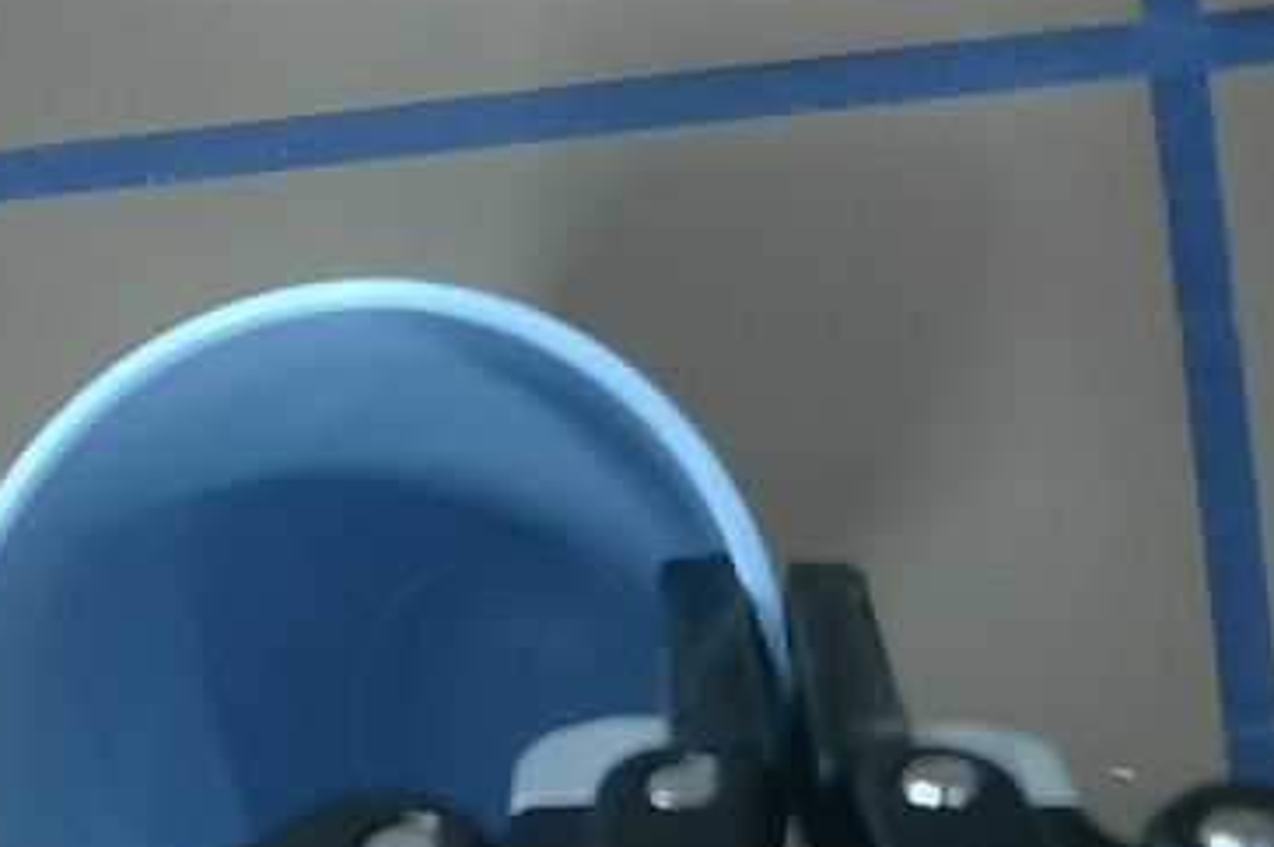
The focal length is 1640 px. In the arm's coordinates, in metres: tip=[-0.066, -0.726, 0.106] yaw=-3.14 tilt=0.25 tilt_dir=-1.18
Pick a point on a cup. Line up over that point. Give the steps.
Cup: at (327, 631)
Where the gripper would land: (769, 675)
Offset right in the picture ≈ -0.063 m
Offset up in the picture ≈ -0.008 m, ignoring height (the point only appears above the landing spot because of the viewpoint)
Picture right, in the arm's axes = (cos(yaw), sin(yaw)) = (cos(-3.14), sin(-3.14)) = (-1.000, -0.002)
Picture up, in the arm's axes = (-sin(yaw), cos(yaw)) = (0.002, -1.000)
Move = offset right · picture right + offset up · picture up = -0.063 · (-1.000, -0.002) + (-0.008) · (0.002, -1.000) = (0.063, 0.008) m
Goal = tip + move = (-0.066, -0.726) + (0.063, 0.008) = (-0.003, -0.718) m
Distance to move = √(0.063² + 0.008²) = 0.064 m
Lined up already (within 0.02 m)? 0.064 ≥ 0.02, so no
